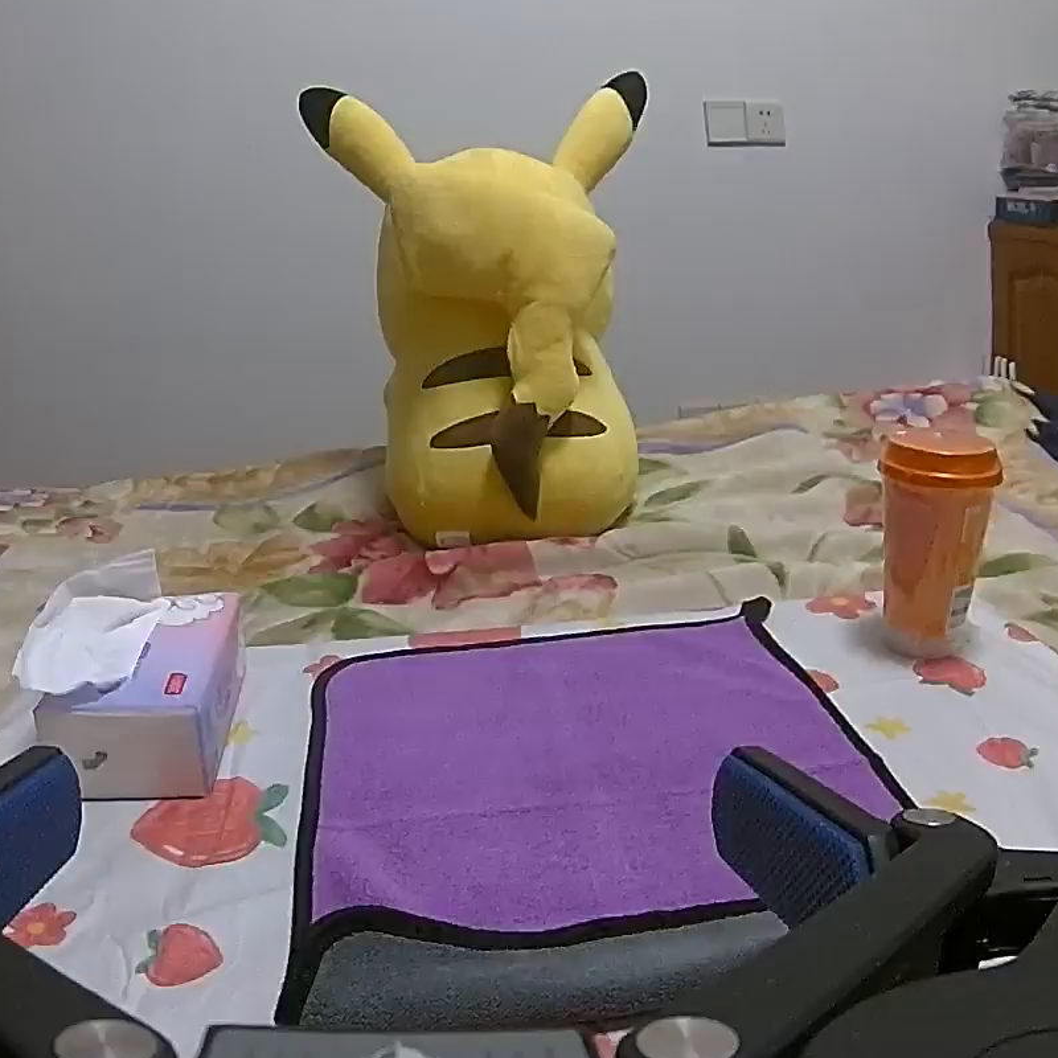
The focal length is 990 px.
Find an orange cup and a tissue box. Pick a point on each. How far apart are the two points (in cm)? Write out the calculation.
Orange cup: pixel (940, 480), depth ≈ 52.7 cm
Tissue box: pixel (155, 732), depth ≈ 48.8 cm
Gap across the image ≈ 46.8 cm
Depth gap = 52.7 - 48.8 = 3.9 cm
Total distance = √(gap across the image² + depth gap²) = √(46.8² + 3.9²) = 47.0 cm
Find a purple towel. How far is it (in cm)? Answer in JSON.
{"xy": [529, 784], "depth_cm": 48.5}
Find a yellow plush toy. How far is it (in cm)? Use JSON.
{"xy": [508, 415], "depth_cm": 82.4}
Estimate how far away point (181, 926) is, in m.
0.40
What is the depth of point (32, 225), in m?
1.75
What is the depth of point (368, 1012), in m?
0.32
